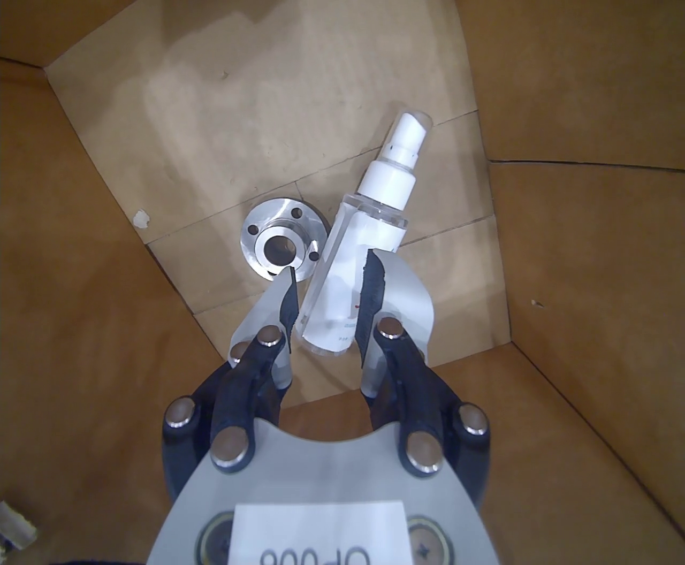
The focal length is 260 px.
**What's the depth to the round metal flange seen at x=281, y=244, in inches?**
~6.0in

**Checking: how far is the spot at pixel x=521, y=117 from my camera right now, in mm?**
~108mm

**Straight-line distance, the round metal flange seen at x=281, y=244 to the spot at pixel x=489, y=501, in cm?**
~17.7cm

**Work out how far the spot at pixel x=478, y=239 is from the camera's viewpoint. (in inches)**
~6.6in

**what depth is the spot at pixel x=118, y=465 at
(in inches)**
~4.4in

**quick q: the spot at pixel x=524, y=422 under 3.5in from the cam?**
No

